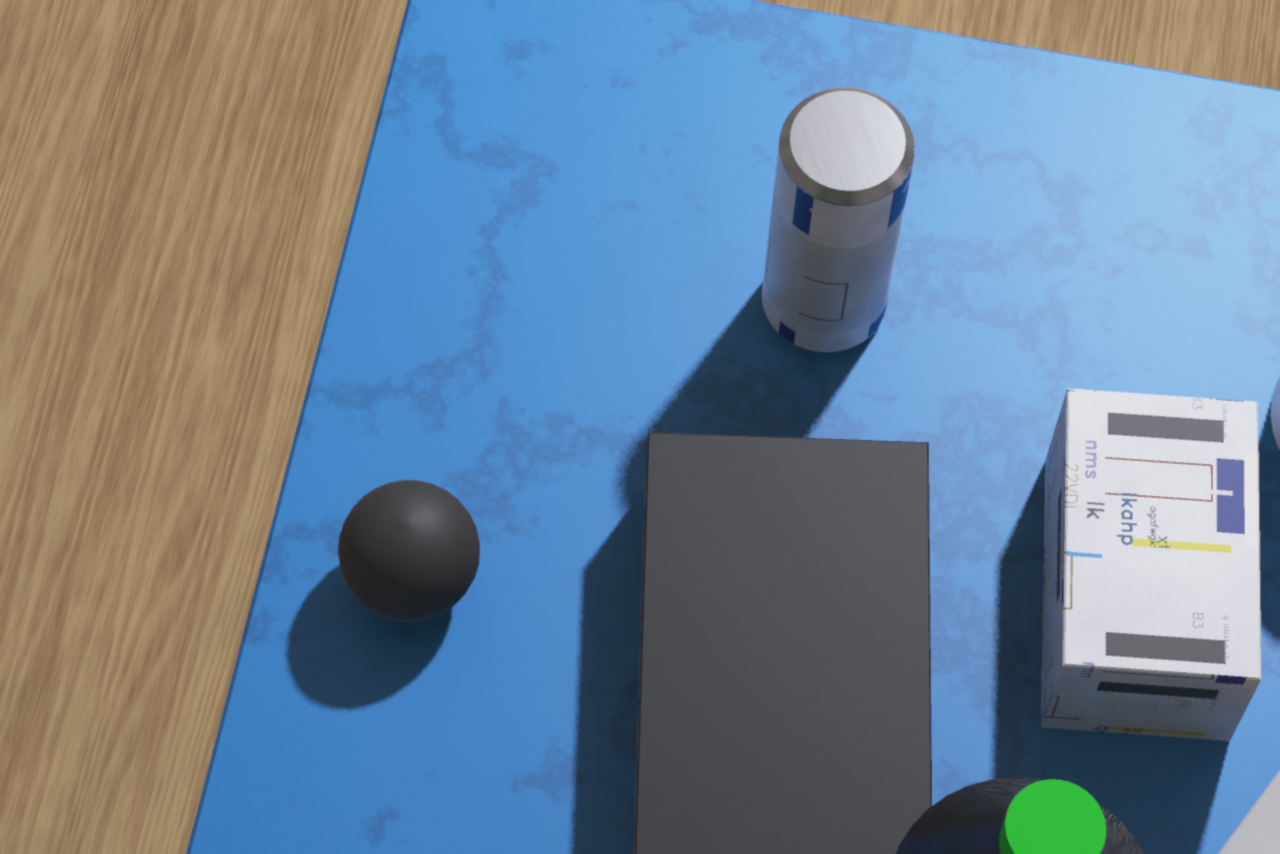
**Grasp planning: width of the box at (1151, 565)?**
Approx. 0.3 ft

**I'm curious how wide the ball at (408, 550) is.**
Approx. 0.2 ft

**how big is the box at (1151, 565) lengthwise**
Approx. 0.4 ft

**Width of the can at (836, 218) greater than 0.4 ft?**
No

